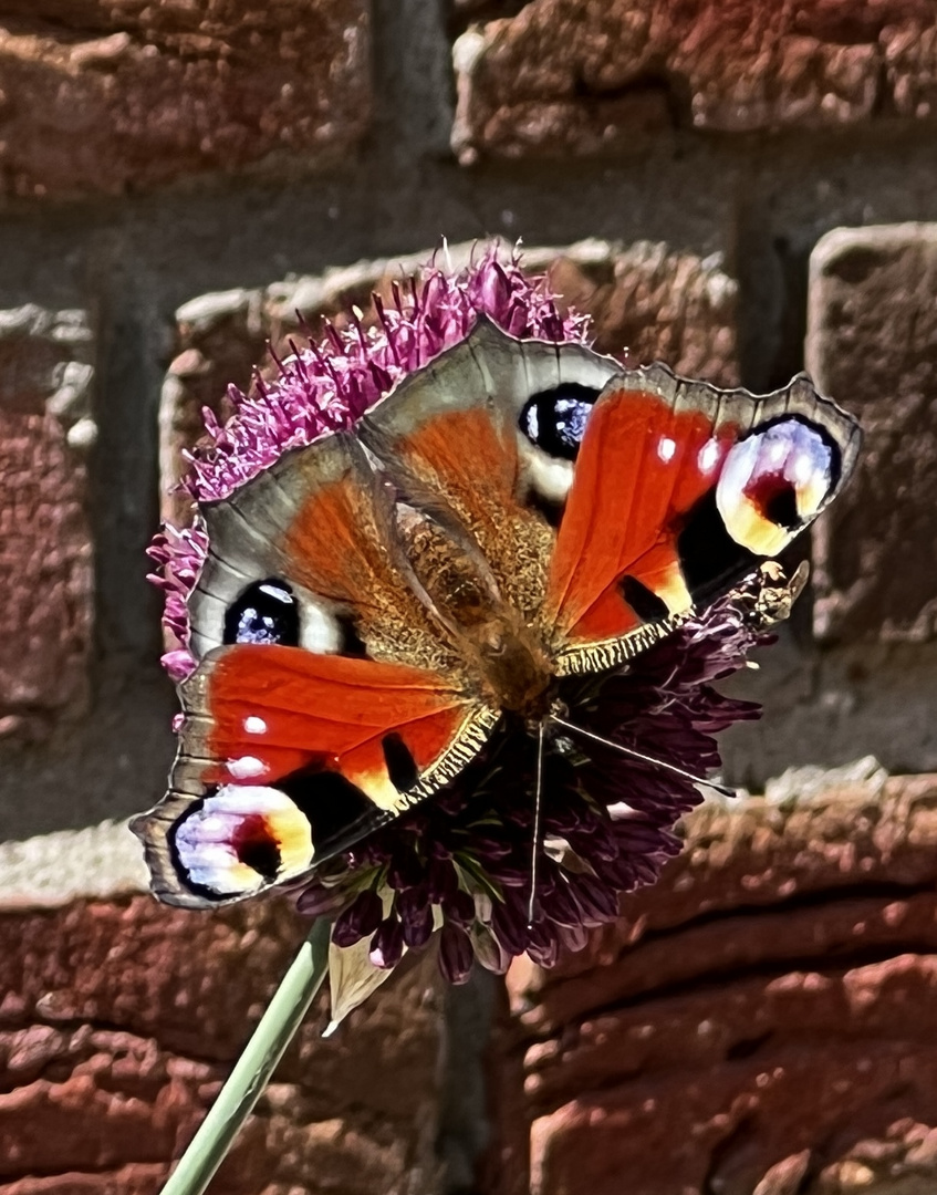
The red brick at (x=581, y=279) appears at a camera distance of 33.4 centimeters.
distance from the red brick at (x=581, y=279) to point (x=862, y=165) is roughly 5.4 centimeters
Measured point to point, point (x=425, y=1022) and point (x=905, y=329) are 15.3 centimeters apart.
